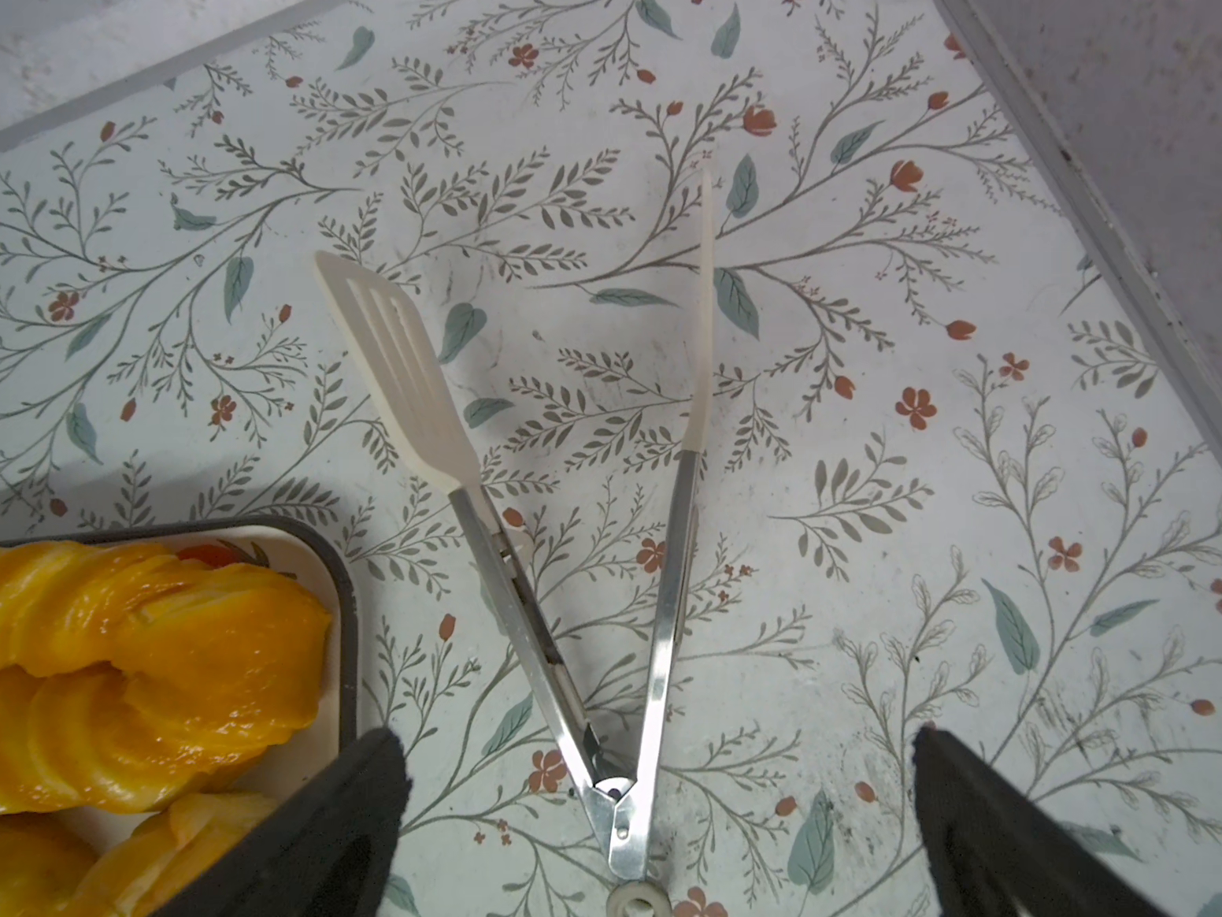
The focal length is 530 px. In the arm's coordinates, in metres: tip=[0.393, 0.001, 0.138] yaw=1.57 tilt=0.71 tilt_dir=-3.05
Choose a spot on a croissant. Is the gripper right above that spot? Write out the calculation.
Croissant: pixel (118, 671)
Going straight down, the gripper lands at: (688, 674)
Offset right in the image ≈ -0.215 m
Offset up in the image ≈ 0.001 m
Image right, in the arm's axes = (cos(yaw), sin(yaw)) = (cos(1.57), sin(1.57)) = (0.001, 1.000)
Image up, in the arm's axes = (-sin(yaw), cos(yaw)) = (-1.000, 0.001)
Move = offset right · image right + offset up · image up = -0.215 · (0.001, 1.000) + 0.001 · (-1.000, 0.001) = (-0.001, -0.215) m
Goal = tip + move = (0.393, 0.001) + (-0.001, -0.215) = (0.392, -0.214) m
Length of the move = √((-0.001)² + (-0.215)²) = 0.215 m
Lined up (within 0.02 m)? 0.215 ≥ 0.02, so no
